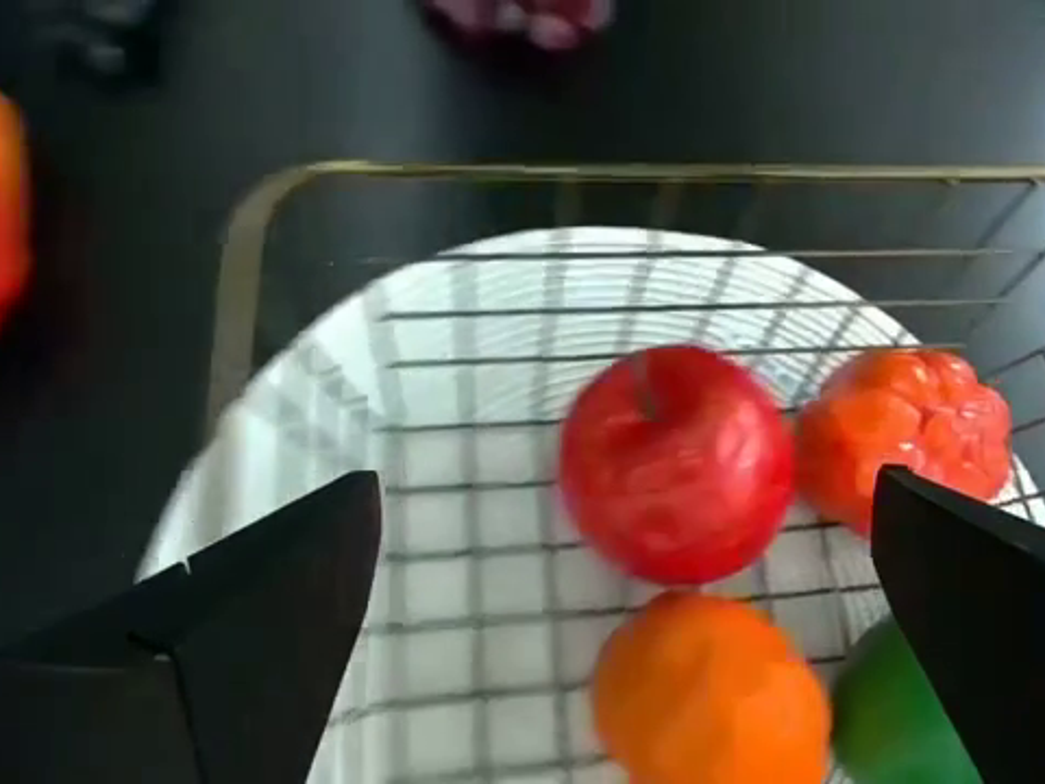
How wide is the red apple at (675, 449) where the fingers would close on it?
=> To fit around the red apple at (675, 449), the fingers should spread 72 mm.
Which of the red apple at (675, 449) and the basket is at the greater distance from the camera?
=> Between the basket and the red apple at (675, 449), the one that lies farther from the camera is the basket.
